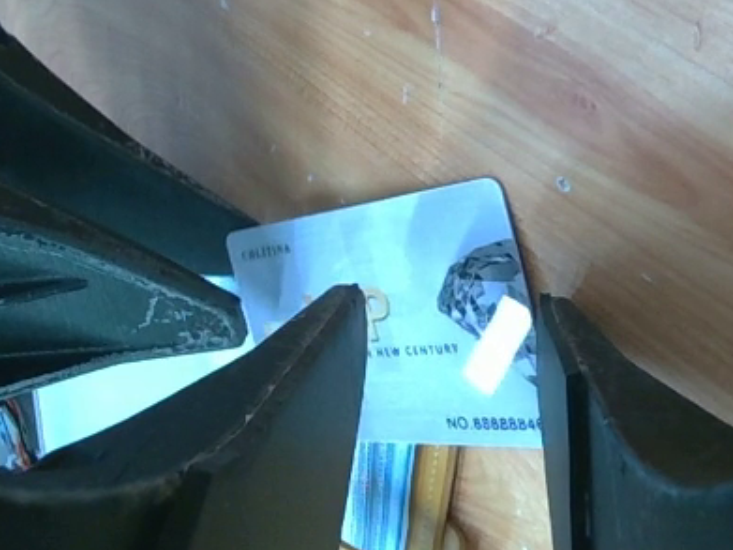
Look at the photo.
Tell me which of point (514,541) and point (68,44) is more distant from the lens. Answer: I'd go with point (68,44).
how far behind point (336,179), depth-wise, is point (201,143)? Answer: 4.4cm, approximately.
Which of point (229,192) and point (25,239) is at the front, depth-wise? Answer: Point (25,239), I think.
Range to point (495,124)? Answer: The camera is 14.3cm from point (495,124).
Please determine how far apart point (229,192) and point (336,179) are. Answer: They're about 5.1cm apart.
